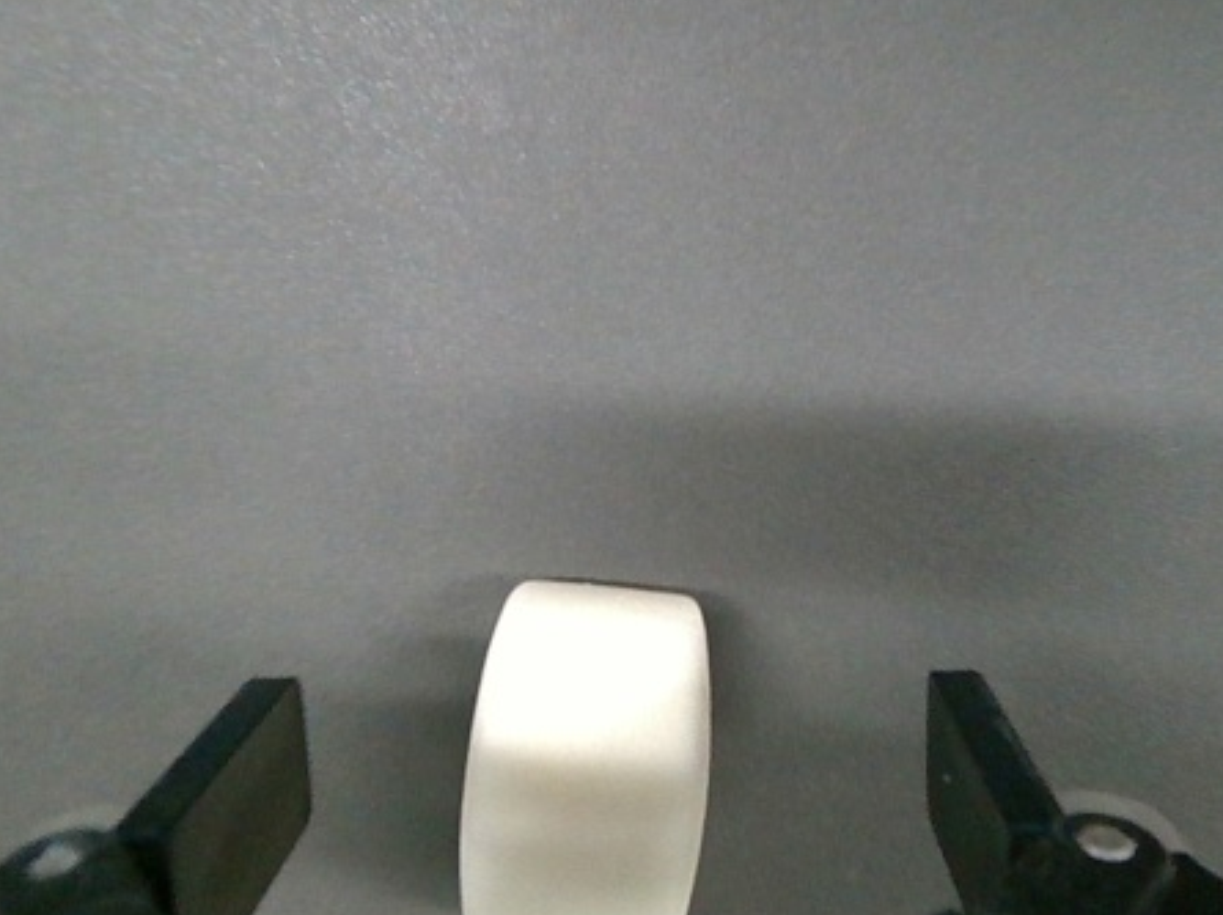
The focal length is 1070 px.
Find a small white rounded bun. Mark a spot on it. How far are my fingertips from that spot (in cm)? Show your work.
Where the fingertips would meet: pixel (620, 744), depth: about 16.4 cm
Small white rounded bun: pixel (589, 809), depth: about 16.3 cm
Ahead = object depth - fingertip depth = 16.3 - 16.4 = -0.1 cm
Right of the fingertips: about -0.5 cm
Down from the fingertips: about 1.0 cm
Distance = sqrt(ahead^2 + right^2 + down^2) = sqrt((-0.1)^2 + (-0.5)^2 + 1.0^2) = 1.1 cm
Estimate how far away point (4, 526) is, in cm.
19.1
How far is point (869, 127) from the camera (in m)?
0.189
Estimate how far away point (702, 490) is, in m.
0.192
